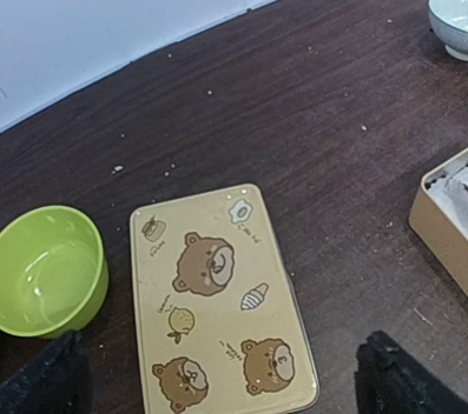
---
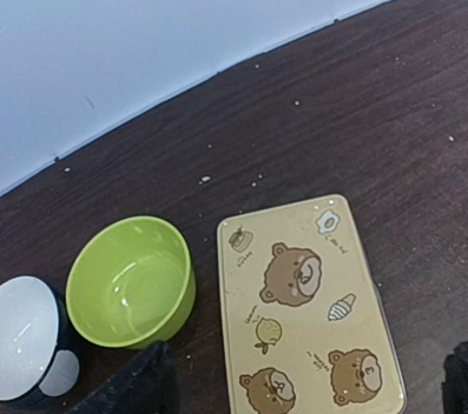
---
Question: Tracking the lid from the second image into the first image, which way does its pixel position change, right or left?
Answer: Left.

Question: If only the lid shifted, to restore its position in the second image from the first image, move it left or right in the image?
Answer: Right.

